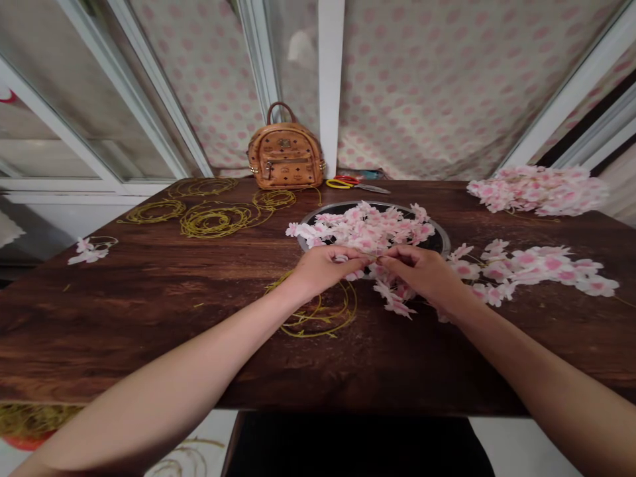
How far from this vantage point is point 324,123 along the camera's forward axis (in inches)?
21.79

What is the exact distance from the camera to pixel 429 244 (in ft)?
1.36

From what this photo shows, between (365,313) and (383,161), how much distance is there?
717 millimetres

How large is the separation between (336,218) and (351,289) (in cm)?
19.1

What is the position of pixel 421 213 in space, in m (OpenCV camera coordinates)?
(0.229, -0.075, 0.448)

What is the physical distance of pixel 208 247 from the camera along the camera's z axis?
41.2 centimetres

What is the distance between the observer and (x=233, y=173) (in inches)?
32.45

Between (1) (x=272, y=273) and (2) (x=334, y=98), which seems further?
(2) (x=334, y=98)

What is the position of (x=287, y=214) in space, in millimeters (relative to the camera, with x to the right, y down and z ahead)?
(-74, -79, 503)

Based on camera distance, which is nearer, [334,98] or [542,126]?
[334,98]

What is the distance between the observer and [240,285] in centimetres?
33.8

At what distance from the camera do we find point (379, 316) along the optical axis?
11.35 inches

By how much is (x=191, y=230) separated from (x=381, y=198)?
0.49 m

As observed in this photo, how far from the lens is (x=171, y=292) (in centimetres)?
33.2

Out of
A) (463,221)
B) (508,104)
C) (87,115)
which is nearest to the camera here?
(463,221)

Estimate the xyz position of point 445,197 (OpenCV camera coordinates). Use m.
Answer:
(0.366, -0.157, 0.578)

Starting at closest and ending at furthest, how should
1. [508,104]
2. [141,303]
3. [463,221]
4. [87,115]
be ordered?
1. [141,303]
2. [463,221]
3. [508,104]
4. [87,115]

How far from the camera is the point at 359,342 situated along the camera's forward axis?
0.854 ft

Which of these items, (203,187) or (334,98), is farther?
(203,187)

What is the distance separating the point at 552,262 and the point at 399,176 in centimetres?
63.6

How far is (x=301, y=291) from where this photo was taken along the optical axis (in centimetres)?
23.4

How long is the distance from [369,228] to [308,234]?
0.11 metres

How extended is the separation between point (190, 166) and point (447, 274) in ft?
2.90
